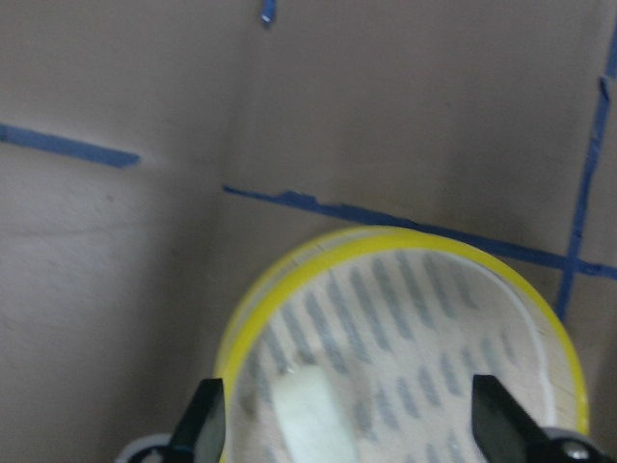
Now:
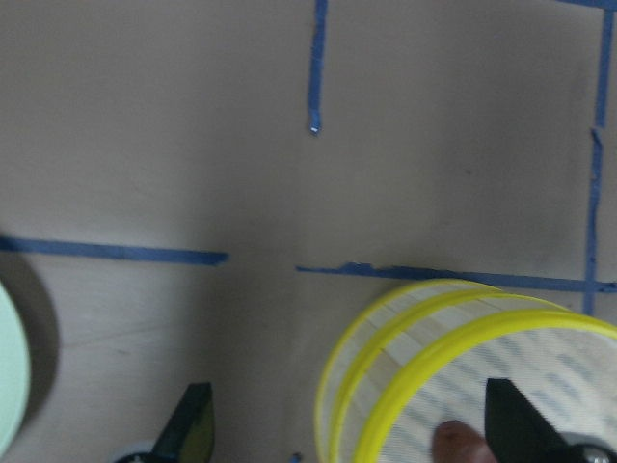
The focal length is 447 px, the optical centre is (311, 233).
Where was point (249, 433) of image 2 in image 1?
[139, 379]
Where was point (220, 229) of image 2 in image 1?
[133, 123]
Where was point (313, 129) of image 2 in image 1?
[265, 18]
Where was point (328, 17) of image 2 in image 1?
out of view
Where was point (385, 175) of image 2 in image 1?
[347, 91]
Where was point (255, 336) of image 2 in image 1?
[161, 262]
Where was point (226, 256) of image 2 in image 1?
[137, 158]
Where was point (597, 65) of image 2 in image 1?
out of view
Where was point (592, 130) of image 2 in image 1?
[601, 79]
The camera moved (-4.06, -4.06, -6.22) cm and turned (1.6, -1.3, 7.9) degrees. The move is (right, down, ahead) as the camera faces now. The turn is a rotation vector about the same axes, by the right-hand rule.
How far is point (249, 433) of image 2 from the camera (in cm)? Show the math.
In image 1: (139, 379)
Lens distortion: small
With the camera's turn undone = (139, 379) rotated by (-1.6, 1.3, -7.9) degrees = (171, 413)
Shift in x = 171 − 249 = -78 px
Pixels from centre = 171 − 311 = -140 px
Depth = (focal length × move right − pixels from centre × move ahead) ÷ shift = (447 × (-4.06) − (-140) × (-6.22)) ÷ (-78) = (-1814.82 − 870.8) ÷ (-78) = -2685.62 ÷ (-78) = 34.4 cm
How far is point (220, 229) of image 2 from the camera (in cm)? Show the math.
In image 1: (133, 123)
Lens distortion: small
With the camera's turn undone = (133, 123) rotated by (-1.6, 1.3, -7.9) degrees = (133, 161)
Shift in x = 133 − 220 = -87 px
Pixels from centre = 133 − 311 = -178 px
Depth = (focal length × move right − pixels from centre × move ahead) ÷ shift = (447 × (-4.06) − (-178) × (-6.22)) ÷ (-87) = (-1814.82 − 1107.16) ÷ (-87) = -2921.98 ÷ (-87) = 33.6 cm
